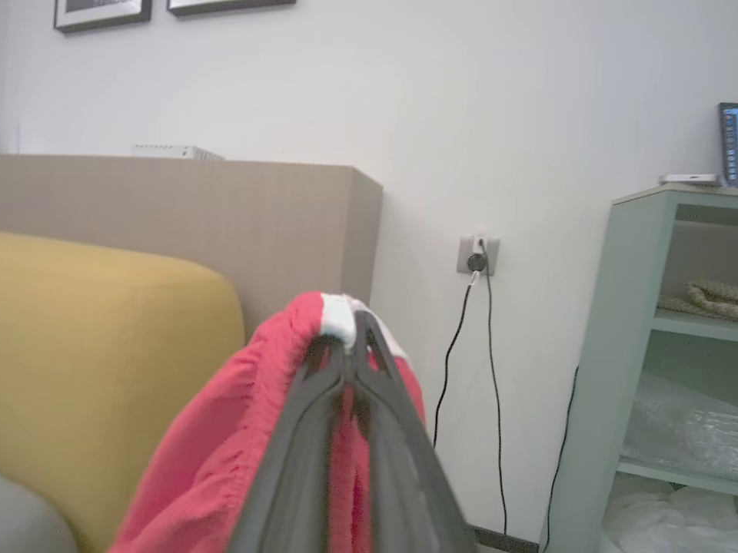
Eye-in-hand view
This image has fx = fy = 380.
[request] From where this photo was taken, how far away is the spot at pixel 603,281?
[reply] Around 31.5 inches.
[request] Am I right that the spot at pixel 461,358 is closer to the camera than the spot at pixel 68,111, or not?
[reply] Yes.
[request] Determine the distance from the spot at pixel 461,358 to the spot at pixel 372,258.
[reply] Around 13.1 inches.
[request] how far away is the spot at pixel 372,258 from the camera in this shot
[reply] Around 36.9 inches.
